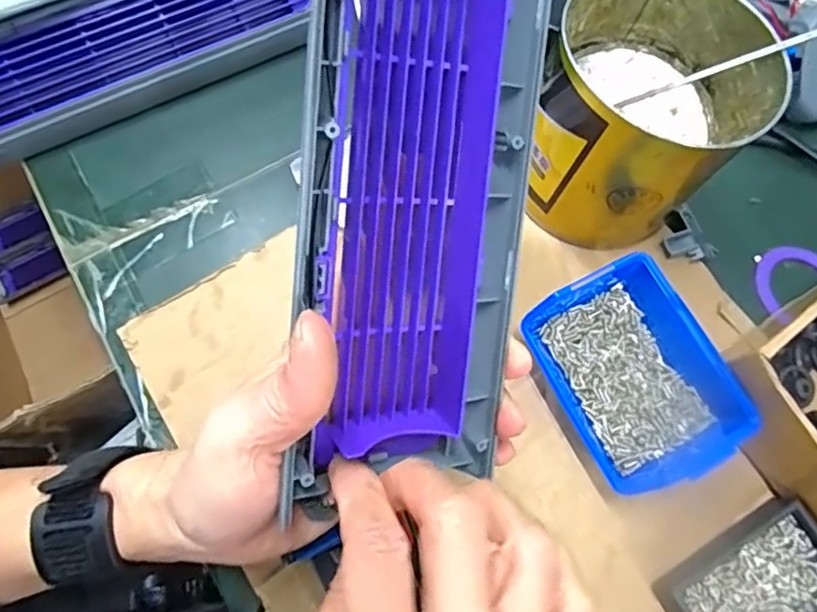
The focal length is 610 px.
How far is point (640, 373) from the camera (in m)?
0.324
